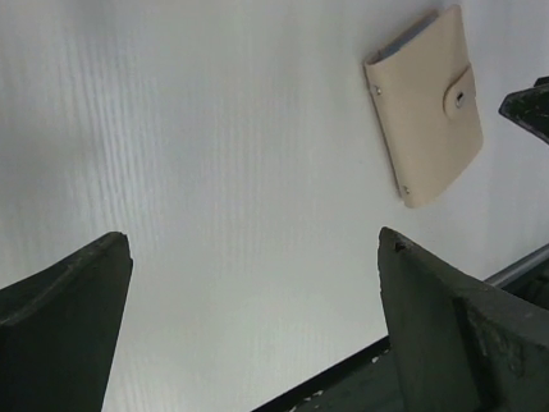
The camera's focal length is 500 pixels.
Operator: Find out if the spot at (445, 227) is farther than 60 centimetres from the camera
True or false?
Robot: false
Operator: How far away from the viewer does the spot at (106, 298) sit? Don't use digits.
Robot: thirteen centimetres
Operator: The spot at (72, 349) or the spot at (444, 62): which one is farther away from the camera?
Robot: the spot at (444, 62)
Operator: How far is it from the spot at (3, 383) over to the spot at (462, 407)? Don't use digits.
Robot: eight centimetres
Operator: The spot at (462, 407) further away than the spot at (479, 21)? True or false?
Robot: false
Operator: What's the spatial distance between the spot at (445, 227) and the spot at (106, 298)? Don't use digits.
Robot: thirty-one centimetres
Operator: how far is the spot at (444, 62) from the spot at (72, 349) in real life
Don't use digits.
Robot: twenty-eight centimetres
